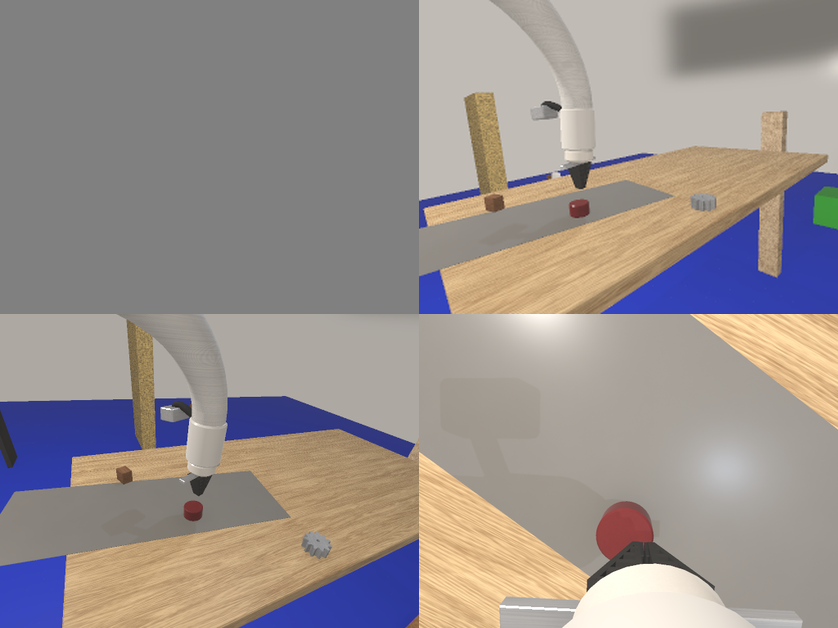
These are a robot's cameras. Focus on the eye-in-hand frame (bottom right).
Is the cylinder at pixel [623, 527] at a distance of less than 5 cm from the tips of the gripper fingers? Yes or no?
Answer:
yes
